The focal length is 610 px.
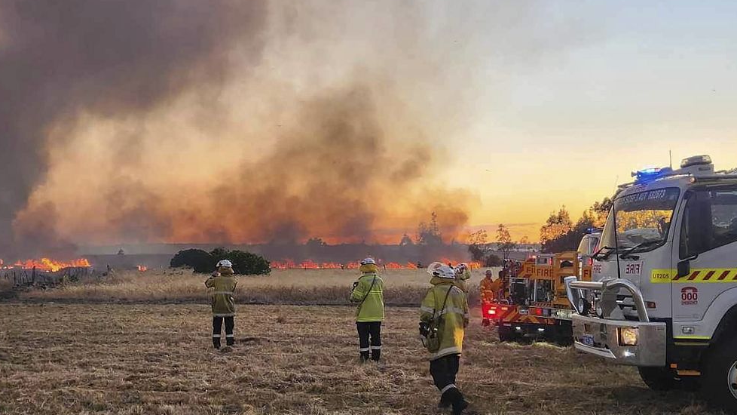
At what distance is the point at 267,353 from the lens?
39.5ft

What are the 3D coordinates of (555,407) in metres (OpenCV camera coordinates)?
(2.37, 2.52, 7.70)

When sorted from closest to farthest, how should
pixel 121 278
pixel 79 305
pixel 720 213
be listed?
pixel 720 213, pixel 79 305, pixel 121 278

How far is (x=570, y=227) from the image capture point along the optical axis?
226 feet

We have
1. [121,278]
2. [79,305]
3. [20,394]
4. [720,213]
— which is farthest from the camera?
[121,278]

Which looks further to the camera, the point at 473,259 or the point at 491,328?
the point at 473,259

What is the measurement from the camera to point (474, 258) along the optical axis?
73.5m

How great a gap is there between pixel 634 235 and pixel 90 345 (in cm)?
1118

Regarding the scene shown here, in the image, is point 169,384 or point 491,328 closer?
point 169,384

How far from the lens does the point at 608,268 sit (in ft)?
25.4

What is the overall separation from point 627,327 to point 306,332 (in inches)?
388

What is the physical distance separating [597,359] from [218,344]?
294 inches

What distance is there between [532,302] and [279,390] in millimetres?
7412

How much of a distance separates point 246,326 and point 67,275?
25.2m

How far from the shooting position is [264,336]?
1468 cm

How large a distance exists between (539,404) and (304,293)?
21.0 meters

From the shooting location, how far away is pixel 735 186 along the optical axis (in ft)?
23.0

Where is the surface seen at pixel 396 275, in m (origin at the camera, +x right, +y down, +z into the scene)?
(2.25, 5.52, 49.67)

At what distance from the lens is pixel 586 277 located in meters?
12.4

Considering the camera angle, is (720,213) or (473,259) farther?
(473,259)

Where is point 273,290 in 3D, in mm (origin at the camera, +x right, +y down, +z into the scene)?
(-4516, 3978, 28996)

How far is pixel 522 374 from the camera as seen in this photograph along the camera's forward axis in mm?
9844

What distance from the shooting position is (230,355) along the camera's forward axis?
1172 cm
